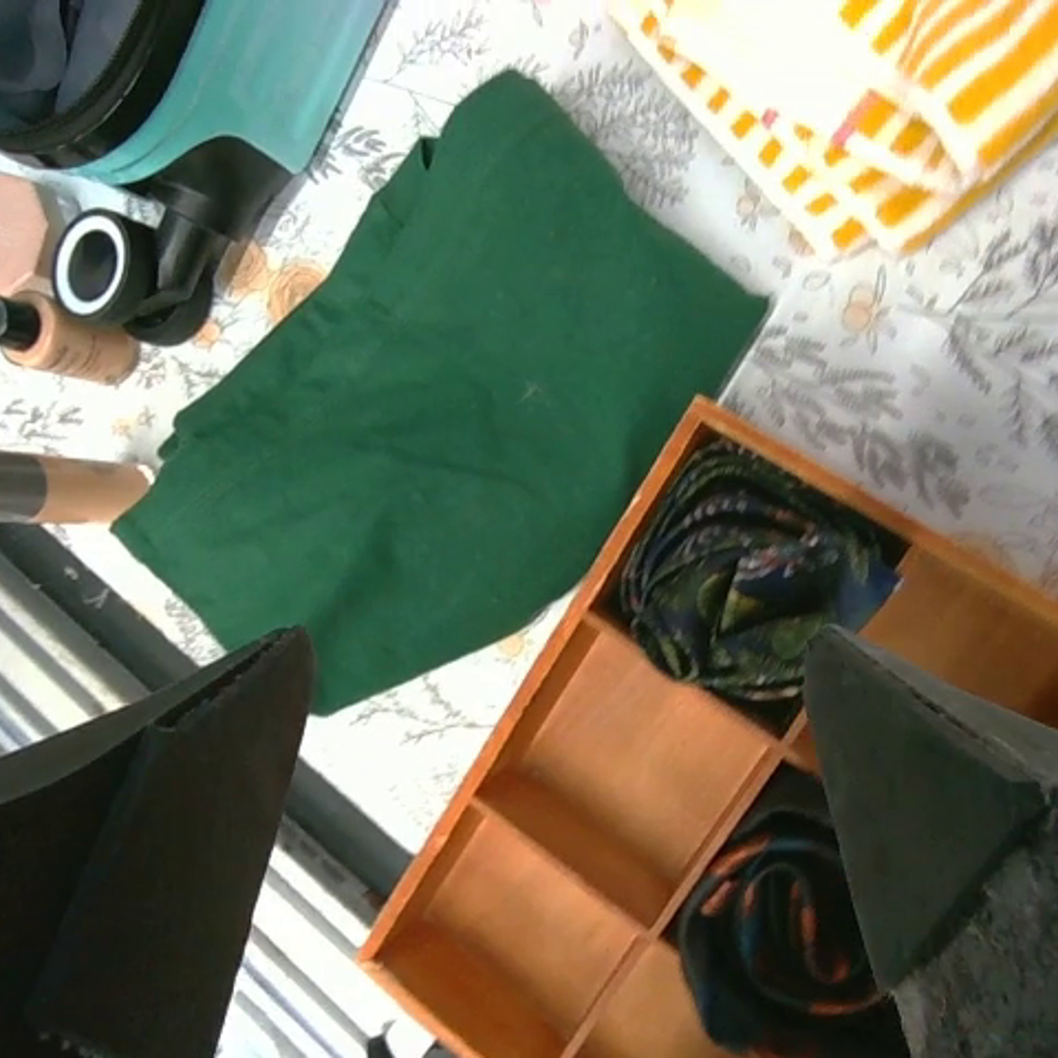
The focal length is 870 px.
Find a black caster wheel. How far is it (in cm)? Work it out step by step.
Position in the image: (102, 265)
Edge pixels: (104, 210), (104, 322)
Size in pixels = 322 - 210 = 112 px
Physical size ≈ 5.2 cm
Depth = focal length * physical size / size in pixels = 870 * 5.2 / 112 = 40.4 cm
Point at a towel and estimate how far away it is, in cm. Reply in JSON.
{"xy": [871, 115], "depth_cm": 30.8}
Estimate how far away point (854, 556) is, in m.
0.249
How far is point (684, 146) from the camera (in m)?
0.356
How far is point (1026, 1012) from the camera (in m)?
0.079
